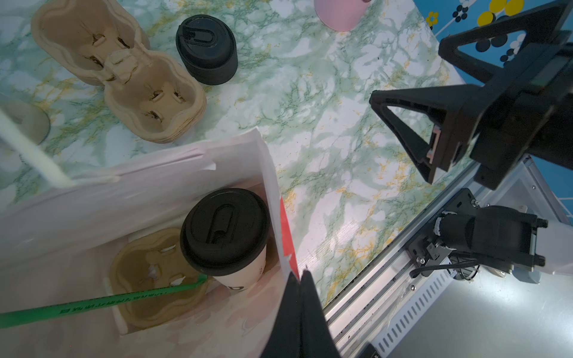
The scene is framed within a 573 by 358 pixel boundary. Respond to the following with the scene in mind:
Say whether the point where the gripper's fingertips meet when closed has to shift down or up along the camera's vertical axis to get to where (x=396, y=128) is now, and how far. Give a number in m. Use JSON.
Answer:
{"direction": "up", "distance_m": 0.079}

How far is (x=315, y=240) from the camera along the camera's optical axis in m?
0.357

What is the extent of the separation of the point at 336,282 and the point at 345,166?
19.7 centimetres

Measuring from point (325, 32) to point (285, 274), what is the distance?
1.439 feet

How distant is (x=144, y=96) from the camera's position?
0.295 m

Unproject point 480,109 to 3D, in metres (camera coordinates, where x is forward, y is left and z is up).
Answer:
(0.097, -0.088, 0.025)

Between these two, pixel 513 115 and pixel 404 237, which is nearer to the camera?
pixel 513 115

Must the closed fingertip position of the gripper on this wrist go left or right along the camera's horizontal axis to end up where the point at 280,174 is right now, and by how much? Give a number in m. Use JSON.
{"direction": "left", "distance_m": 0.032}

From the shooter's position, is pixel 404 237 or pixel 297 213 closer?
pixel 297 213

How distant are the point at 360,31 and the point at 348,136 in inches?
8.83

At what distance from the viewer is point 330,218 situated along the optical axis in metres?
0.368

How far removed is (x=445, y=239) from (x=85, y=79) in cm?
62.0

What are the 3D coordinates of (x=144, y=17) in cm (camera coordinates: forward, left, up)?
(34.0, 26.4, 23.5)

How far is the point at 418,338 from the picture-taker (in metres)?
0.374

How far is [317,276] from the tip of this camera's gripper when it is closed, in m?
0.289

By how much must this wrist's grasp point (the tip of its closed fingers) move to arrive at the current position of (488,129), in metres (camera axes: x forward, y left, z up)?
(0.021, -0.109, 0.070)

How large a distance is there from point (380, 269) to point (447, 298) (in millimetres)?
156

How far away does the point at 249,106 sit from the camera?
361mm

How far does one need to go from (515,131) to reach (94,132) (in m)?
0.467

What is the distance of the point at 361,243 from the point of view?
375 mm

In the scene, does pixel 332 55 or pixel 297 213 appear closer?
pixel 297 213

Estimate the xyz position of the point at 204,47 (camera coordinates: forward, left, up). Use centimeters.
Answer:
(30.3, 14.4, 16.8)

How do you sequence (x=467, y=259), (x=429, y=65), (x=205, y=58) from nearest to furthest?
(x=205, y=58)
(x=467, y=259)
(x=429, y=65)

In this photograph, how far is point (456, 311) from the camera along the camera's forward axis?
398 millimetres

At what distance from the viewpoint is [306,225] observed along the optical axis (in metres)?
0.357

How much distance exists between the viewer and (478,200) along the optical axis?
17.55 inches

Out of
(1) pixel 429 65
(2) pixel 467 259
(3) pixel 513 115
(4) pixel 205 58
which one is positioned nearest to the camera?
(3) pixel 513 115
